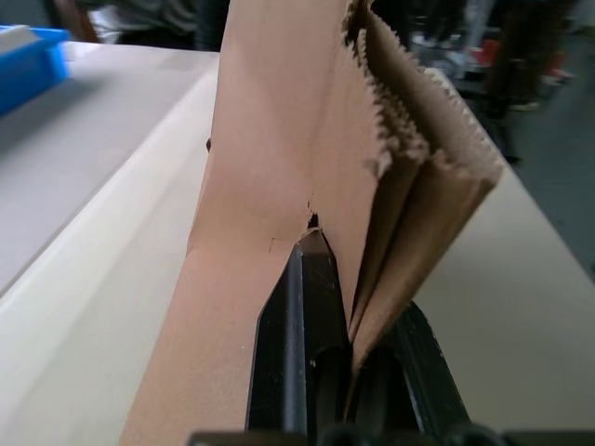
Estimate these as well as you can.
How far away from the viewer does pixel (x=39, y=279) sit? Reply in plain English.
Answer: Around 22.5 cm.
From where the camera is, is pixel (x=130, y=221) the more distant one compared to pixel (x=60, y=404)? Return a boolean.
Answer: True
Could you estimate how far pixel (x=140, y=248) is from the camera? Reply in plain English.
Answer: Depth: 24.8 cm.
